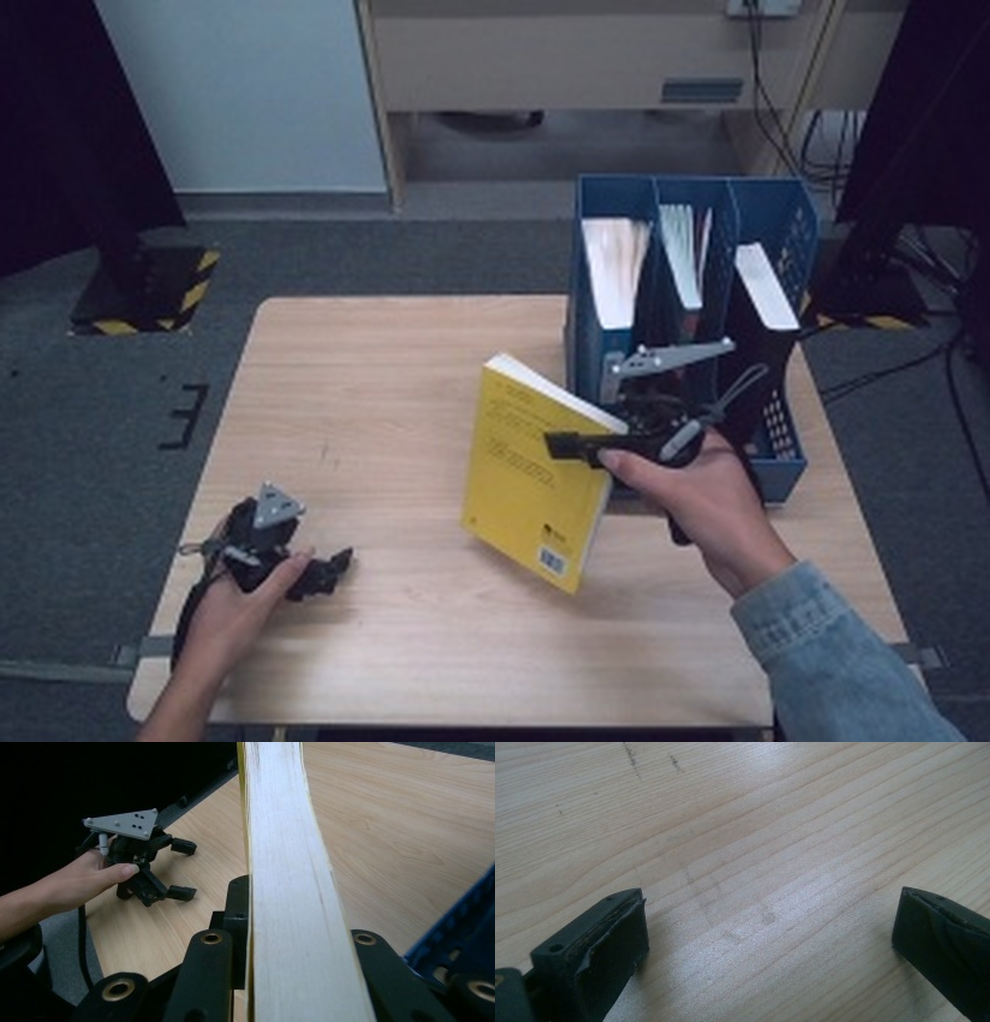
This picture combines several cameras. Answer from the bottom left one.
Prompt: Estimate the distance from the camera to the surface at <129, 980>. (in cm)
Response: 6.4

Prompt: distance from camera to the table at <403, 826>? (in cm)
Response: 34.3

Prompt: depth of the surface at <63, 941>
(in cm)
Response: 136.7

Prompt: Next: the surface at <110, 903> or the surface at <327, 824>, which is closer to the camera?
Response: surface at <327, 824>

